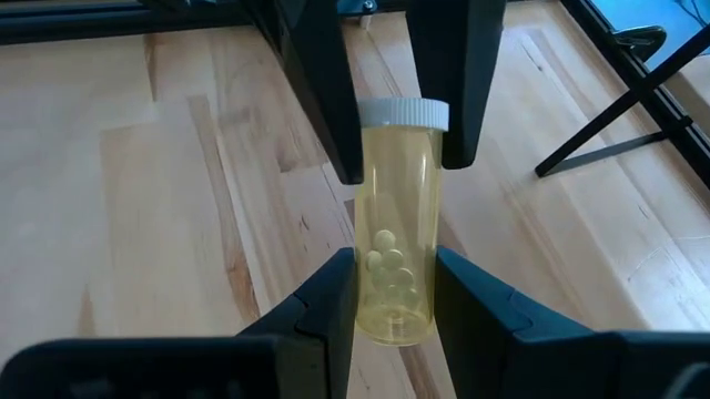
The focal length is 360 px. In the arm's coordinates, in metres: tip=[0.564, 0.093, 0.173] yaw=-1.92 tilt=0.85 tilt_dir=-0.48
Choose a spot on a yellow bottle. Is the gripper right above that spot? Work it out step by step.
Yellow bottle: pixel (396, 222)
Where the gripper would land: (396, 259)
Error right in the picture ≈ -0.004 m
Error up in the picture ≈ 0.004 m
Picture right, in the arm's axes = (cos(yaw), sin(yaw)) = (cos(-1.92), sin(-1.92)) = (-0.342, -0.940)
Picture up, in the arm's axes = (-sin(yaw), cos(yaw)) = (0.940, -0.342)
Move = error right · picture right + error up · picture up = -0.004 · (-0.342, -0.940) + 0.004 · (0.940, -0.342) = (0.005, 0.002) m
Target = tip + move = (0.564, 0.093) + (0.005, 0.002) = (0.569, 0.095) m
Length of the move = √(0.005² + 0.002²) = 0.005 m
Lined up (within 0.02 m)? 0.005 < 0.02, so yes
